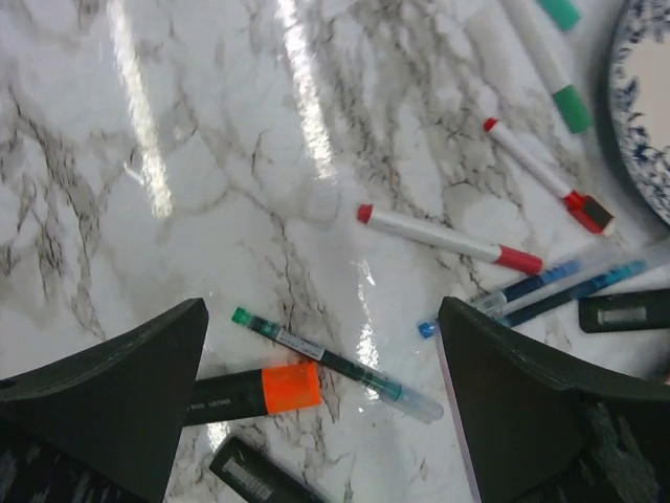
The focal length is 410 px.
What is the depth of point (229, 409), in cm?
23.6
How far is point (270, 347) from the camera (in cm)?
25.3
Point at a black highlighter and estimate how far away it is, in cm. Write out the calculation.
Location: (635, 309)
Edge pixels: (623, 293), (626, 330)
Apparent span = √((626 − 623)² + (330 − 293)²) = 37 px
Physical span ≈ 2.4 cm
Distance = focal length × physical span ÷ apparent span = 410 × 2.4 ÷ 37 = 26.6 cm
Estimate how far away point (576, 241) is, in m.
0.274
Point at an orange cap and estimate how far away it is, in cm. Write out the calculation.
Location: (291, 388)
Edge pixels: (264, 392), (318, 383)
Apparent span = √((318 − 264)² + (392 − 383)²) = 55 px
Physical span ≈ 3.1 cm
Distance = focal length × physical span ÷ apparent span = 410 × 3.1 ÷ 55 = 23.1 cm
